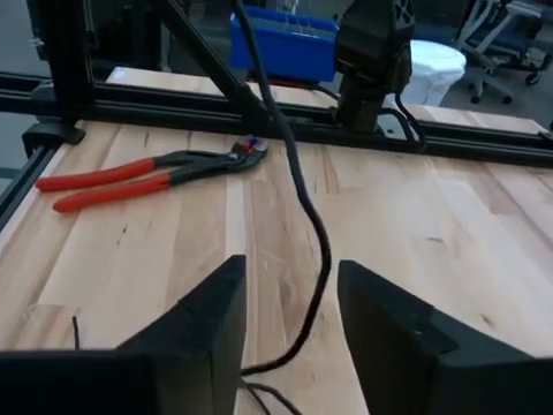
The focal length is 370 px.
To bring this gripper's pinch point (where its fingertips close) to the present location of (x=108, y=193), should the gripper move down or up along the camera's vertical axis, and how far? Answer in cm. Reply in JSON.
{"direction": "up", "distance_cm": 3.2}

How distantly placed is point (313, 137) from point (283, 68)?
144.5 centimetres

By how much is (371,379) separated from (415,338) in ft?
0.08

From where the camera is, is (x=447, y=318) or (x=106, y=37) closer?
(x=447, y=318)

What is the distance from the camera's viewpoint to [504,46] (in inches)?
119.74

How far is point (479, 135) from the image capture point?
0.58 m

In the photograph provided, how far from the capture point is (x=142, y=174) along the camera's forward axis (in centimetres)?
37.9

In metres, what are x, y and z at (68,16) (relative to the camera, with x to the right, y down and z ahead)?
(-0.214, -0.196, 0.372)

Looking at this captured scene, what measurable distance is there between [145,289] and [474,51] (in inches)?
136.86

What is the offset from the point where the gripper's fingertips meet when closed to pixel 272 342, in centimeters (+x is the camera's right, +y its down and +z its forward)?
(-0.9, 7.6, 15.1)

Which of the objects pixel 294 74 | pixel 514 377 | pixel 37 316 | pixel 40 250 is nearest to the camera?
pixel 514 377

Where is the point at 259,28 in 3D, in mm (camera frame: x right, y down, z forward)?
(-79, -824, 1711)

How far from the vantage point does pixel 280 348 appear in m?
0.26

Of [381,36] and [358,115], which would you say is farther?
[358,115]

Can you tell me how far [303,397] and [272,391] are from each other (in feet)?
0.07

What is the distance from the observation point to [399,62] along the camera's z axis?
17.43 inches

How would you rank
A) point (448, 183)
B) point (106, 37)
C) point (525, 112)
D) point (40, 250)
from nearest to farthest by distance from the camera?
point (40, 250)
point (448, 183)
point (106, 37)
point (525, 112)

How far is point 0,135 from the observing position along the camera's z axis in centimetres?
162.2

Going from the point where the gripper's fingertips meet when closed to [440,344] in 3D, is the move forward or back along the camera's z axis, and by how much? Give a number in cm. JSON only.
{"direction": "back", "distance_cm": 4.7}

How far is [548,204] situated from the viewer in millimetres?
479

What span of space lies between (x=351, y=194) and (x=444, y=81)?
1.37m

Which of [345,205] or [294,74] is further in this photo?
[294,74]

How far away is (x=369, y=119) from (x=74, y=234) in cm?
37.3

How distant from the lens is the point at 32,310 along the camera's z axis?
0.803 feet

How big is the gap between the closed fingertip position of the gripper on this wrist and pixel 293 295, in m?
0.19

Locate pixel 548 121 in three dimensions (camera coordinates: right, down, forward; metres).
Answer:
(2.147, -0.678, 3.021)

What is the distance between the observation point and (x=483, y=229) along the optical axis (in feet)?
1.35
